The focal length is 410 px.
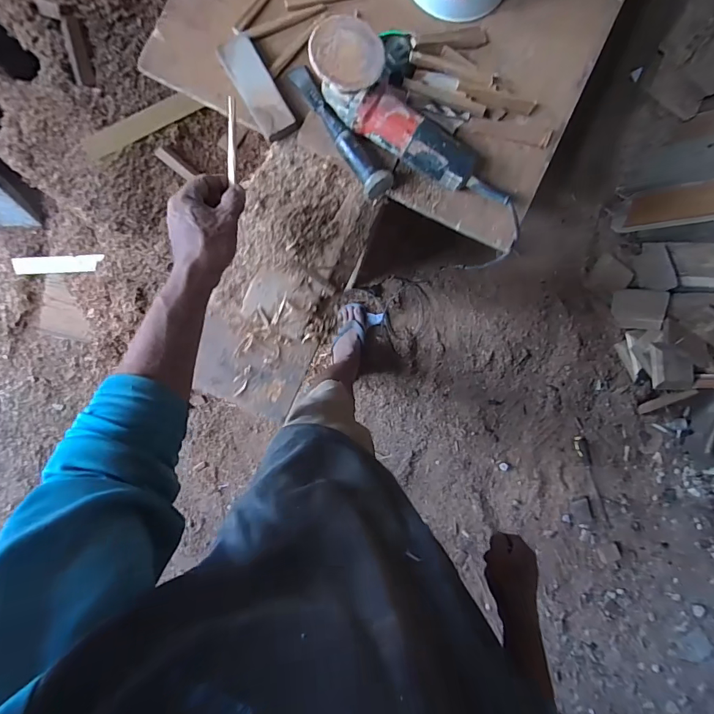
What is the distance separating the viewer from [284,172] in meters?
0.629

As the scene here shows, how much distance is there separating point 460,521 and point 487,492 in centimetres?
13.5

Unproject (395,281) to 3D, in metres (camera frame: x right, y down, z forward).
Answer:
(0.125, -0.243, 1.313)

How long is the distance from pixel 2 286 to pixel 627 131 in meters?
1.962

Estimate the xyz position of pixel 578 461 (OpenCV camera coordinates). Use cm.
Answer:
(76.5, 35.9, 139.4)

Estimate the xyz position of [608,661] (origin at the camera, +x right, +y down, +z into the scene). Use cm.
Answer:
(92.3, 111.8, 148.7)

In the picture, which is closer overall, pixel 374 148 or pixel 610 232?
pixel 374 148

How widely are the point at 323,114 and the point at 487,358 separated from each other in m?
0.968

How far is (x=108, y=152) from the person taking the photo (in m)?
0.940

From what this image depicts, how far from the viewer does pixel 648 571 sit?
146.6 cm

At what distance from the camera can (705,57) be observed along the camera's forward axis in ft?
3.975

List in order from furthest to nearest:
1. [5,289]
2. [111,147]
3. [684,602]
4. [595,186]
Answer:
[684,602], [595,186], [5,289], [111,147]

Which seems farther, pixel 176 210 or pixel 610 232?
pixel 610 232

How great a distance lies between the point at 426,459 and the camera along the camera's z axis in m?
1.359

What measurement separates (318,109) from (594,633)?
1.865 meters

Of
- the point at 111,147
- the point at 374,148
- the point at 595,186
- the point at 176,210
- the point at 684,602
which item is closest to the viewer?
the point at 176,210

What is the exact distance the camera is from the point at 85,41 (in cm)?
86.5

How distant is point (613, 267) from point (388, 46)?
3.692ft

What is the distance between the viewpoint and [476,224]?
65.2cm

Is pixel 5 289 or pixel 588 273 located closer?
pixel 5 289

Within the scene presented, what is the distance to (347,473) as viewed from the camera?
0.540 meters

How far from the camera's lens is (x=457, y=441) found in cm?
135.3

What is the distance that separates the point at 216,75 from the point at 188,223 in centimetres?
34.8
